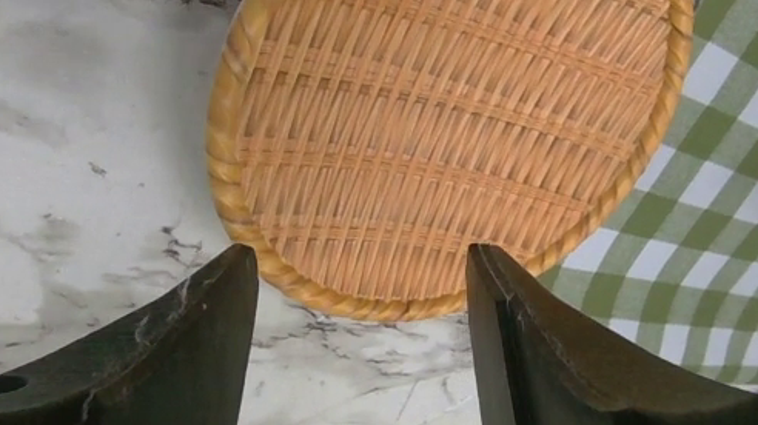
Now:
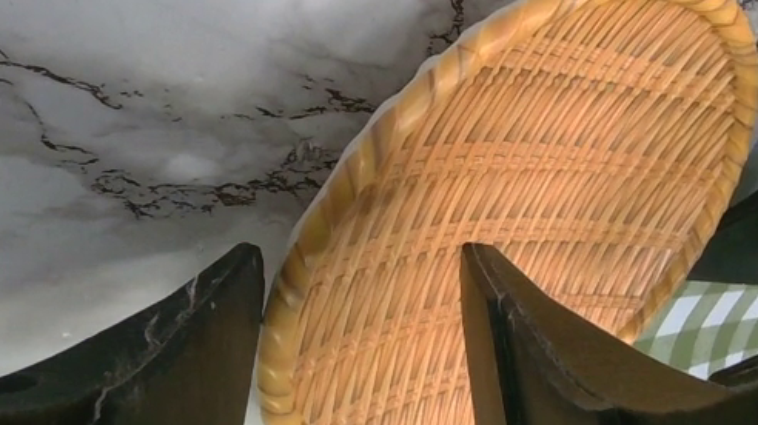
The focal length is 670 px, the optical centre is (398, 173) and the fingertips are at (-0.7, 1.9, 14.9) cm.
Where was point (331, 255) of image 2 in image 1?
[273, 44]
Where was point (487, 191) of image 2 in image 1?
[427, 43]
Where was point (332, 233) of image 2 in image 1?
[271, 21]
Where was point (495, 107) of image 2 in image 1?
out of view
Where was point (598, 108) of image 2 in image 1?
out of view
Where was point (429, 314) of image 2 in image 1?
[373, 155]
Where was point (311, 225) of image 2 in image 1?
[252, 3]
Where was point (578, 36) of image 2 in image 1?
out of view
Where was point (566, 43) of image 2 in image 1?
out of view
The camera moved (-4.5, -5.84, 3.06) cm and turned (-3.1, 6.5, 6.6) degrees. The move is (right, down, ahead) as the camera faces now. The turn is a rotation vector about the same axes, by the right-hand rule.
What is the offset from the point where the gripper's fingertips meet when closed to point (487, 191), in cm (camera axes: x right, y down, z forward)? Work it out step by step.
In image 1: (427, 43)
Lens distortion: small
With the camera's turn undone = (427, 43) rotated by (3.1, -6.5, -6.6) degrees = (333, 6)
Disparity in y = 6 - 191 = -185 px
Pixels from centre = 6 - 173 = -167 px
Depth = (focal length * move down - pixels from centre * move ahead) / disparity = (670 * (-5.84) - (-167) * 3.06) / (-185) = (-3912.8 - (-511.02)) / (-185) = -3401.78 / (-185) = 18.4 cm
Right of the camera = (x - centre x) * depth / focal length = (487 - 398) * 18.4 / 670 = 2.4 cm
Down from the camera = (y - centre y) * depth / focal length = (191 - 173) * 18.4 / 670 = 0.5 cm
From the fingertips = (right, down, depth) - fingertips = (2.4, 0.5, 18.4) - (-0.7, 1.9, 14.9) = (3.1, -1.4, 3.5) cm
Between the fingers? no
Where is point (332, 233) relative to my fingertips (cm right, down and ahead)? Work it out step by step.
In image 1: (271, 21)
Lens distortion: small
With the camera's turn undone = (271, 21) rotated by (3.1, -6.5, -6.6) degrees = (168, -2)
Disparity in y = -2 - 233 = -235 px
Pixels from centre = -2 - 173 = -175 px
Depth = (focal length * move down - pixels from centre * move ahead) / disparity = (670 * (-5.84) - (-175) * 3.06) / (-235) = (-3912.8 - (-535.5)) / (-235) = -3377.3 / (-235) = 14.4 cm
Right of the camera = (x - centre x) * depth / focal length = (332 - 398) * 14.4 / 670 = -1.4 cm
Down from the camera = (y - centre y) * depth / focal length = (233 - 173) * 14.4 / 670 = 1.3 cm
From the fingertips = (right, down, depth) - fingertips = (-1.4, 1.3, 14.4) - (-0.7, 1.9, 14.9) = (-0.7, -0.6, -0.5) cm
Between the fingers? yes
